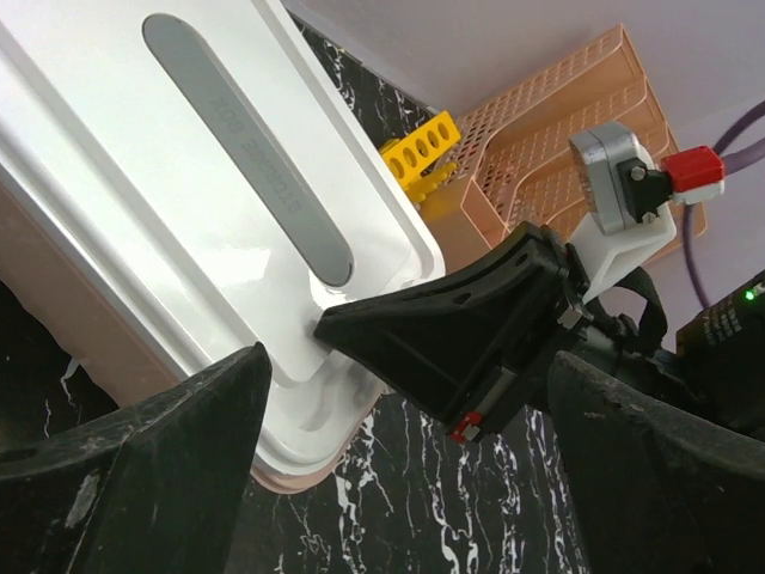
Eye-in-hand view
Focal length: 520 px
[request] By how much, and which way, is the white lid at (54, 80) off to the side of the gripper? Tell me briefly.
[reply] Probably 14.4 centimetres left.
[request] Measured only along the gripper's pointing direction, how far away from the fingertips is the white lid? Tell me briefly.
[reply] Around 11.6 centimetres to go.
